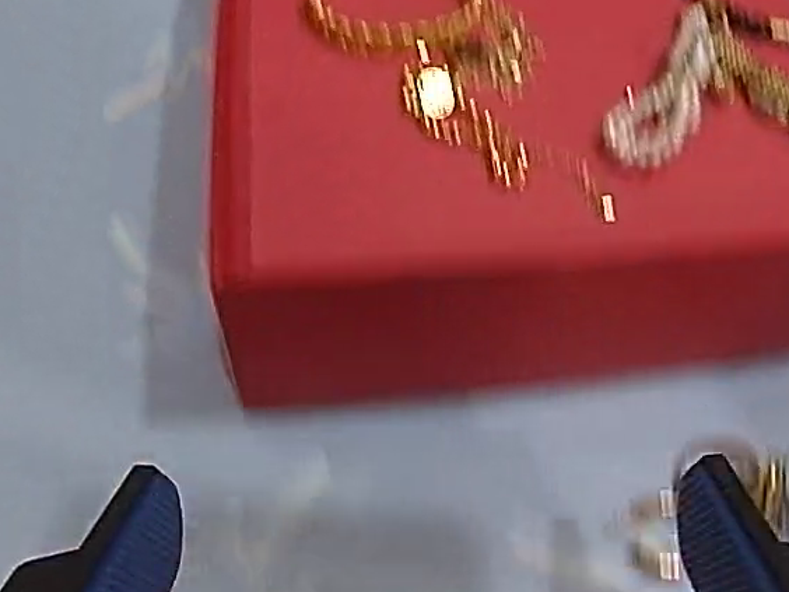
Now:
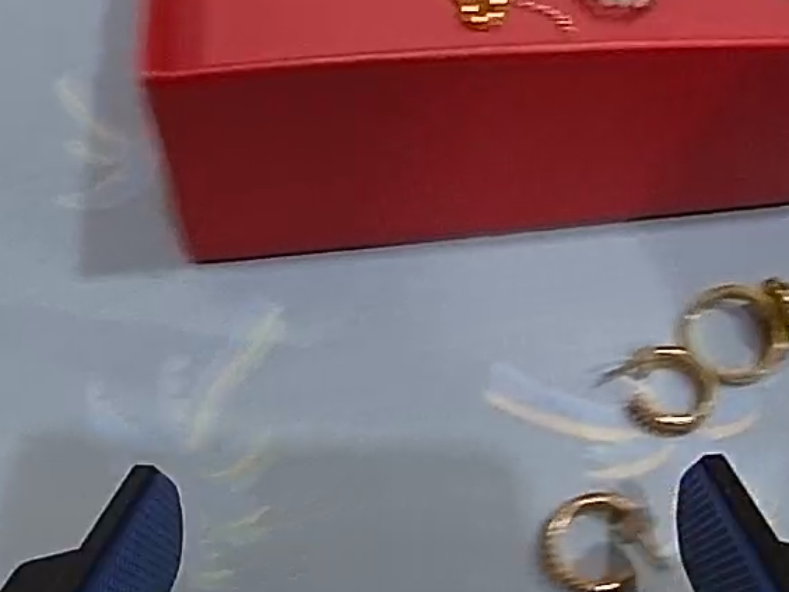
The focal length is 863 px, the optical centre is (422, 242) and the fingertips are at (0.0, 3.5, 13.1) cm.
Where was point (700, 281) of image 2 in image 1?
[701, 435]
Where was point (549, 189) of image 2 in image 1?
[568, 360]
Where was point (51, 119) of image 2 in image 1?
[107, 261]
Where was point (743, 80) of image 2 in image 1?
[747, 251]
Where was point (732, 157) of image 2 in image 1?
[734, 327]
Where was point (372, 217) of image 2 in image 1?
[410, 382]
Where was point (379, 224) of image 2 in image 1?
[415, 387]
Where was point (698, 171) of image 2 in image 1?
[707, 330]
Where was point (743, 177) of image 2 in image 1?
[747, 331]
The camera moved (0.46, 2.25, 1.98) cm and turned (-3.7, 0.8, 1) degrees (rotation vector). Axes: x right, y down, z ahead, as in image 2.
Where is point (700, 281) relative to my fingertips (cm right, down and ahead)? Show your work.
In image 1: (701, 435)
Lens distortion: too large to triangulate
Depth ≈ 17.0 cm
Right of the camera ≈ 5.7 cm
Down from the camera ≈ 0.8 cm
Offset = (right, down, depth) − fingertips = (5.7, 0.8, 17.0) − (0.0, 3.5, 13.1) = (5.7, -2.7, 3.9) cm
Between the fingers? no
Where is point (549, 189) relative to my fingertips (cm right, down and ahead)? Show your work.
In image 1: (568, 360)
Lens distortion: small
With the camera's turn undone = (568, 360) rotated by (3.7, -0.8, -1) degrees = (556, 301)
Disparity in y = 301 − 189 = 112 px
Pixels from centre = 301 − 242 = 59 px
Depth = (focal length × move down − pixels from centre × move ahead) ÷ disparity = (863 × 2.25 − 59 × 1.98) ÷ 112 = (1941.75 − 116.82) ÷ 112 = 1824.93 ÷ 112 = 16.3 cm
Right of the camera = (x − centre x) × depth ÷ focal length = (549 − 422) × 16.3 ÷ 863 = 2.4 cm
Down from the camera = (y − centre y) × depth ÷ focal length = (189 − 242) × 16.3 ÷ 863 = -1.0 cm
Offset = (right, down, depth) − fingertips = (2.4, -1.0, 16.3) − (0.0, 3.5, 13.1) = (2.4, -4.5, 3.2) cm
Between the fingers? no
